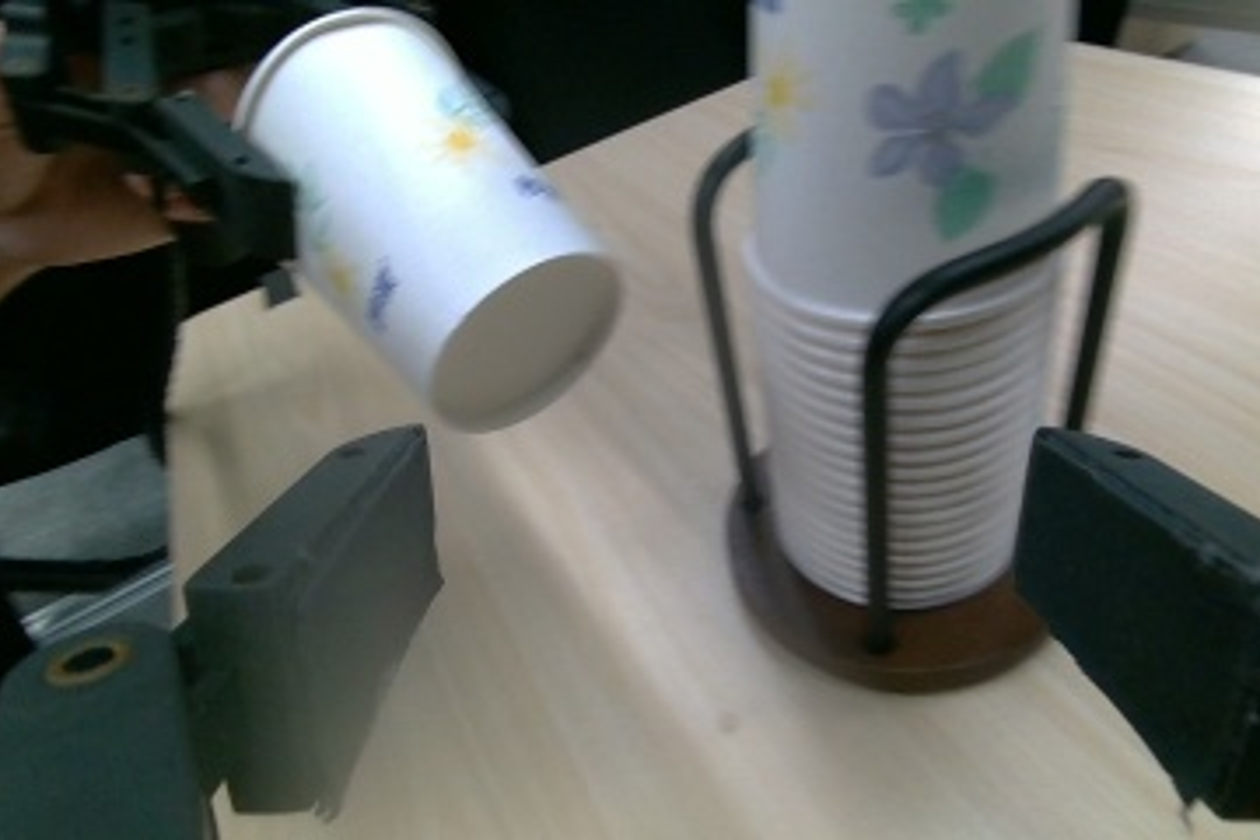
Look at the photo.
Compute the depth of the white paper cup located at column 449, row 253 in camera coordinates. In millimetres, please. roughly 155 millimetres
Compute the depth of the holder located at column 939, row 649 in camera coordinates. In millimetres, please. roughly 204 millimetres
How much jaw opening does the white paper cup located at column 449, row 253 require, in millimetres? roughly 55 millimetres
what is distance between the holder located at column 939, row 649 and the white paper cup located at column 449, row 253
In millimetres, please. roughly 160 millimetres
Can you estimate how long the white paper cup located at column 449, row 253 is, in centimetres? roughly 10.0 centimetres
